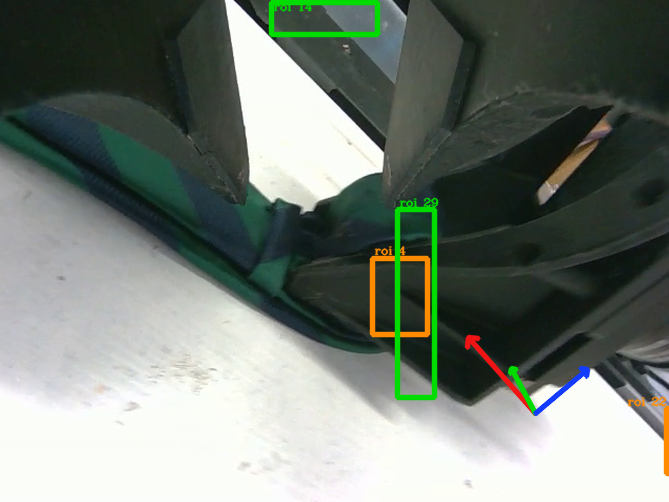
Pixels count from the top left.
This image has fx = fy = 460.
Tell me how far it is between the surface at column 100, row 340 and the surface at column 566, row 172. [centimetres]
18.1 cm
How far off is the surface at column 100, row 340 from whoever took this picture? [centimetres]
11.5 cm
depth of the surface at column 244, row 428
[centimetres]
13.3 cm
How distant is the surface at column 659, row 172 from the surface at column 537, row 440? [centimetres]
21.2 cm
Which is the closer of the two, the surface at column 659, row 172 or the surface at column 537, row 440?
the surface at column 659, row 172
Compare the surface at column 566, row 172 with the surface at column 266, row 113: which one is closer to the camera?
the surface at column 566, row 172
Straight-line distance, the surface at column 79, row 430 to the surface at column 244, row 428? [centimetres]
4.7 cm
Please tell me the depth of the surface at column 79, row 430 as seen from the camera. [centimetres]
10.1 cm
